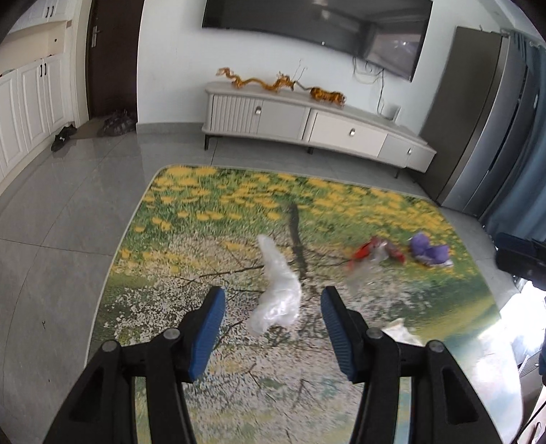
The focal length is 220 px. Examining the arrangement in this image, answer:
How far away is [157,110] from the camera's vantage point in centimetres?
133.3

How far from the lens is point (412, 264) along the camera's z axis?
0.267 m

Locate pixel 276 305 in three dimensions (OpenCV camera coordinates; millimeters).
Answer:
(2, 62, 158)

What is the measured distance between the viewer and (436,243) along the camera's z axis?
0.316m

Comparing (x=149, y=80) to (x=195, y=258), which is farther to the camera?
(x=149, y=80)

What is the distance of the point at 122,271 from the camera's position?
0.602ft

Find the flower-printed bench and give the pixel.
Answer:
(204, 206)

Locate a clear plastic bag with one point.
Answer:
(277, 288)

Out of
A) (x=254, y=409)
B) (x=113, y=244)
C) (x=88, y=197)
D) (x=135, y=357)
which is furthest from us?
(x=88, y=197)

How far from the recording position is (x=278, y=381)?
0.468 feet

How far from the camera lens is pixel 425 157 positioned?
1.479 m

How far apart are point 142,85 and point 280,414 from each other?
1823mm

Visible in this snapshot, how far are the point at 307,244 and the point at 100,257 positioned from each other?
802mm

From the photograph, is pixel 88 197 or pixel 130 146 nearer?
pixel 88 197

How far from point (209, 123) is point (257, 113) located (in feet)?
0.962

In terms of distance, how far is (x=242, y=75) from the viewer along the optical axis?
1245 mm

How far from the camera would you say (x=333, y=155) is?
1.641m

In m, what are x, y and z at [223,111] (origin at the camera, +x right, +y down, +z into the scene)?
(-0.289, -0.649, 1.160)

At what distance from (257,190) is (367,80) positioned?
5.287ft
